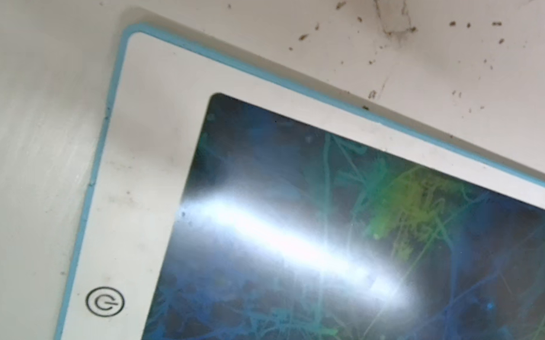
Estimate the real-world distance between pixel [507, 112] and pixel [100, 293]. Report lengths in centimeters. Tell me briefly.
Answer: My estimate is 17.3 centimetres.
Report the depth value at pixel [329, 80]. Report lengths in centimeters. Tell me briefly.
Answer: Roughly 14.5 centimetres.
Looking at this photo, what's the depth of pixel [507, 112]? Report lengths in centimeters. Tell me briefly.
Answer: The camera is 14.9 centimetres from pixel [507, 112].
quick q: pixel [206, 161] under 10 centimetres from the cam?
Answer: No.
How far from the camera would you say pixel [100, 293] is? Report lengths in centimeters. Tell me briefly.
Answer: Maybe 16.8 centimetres.
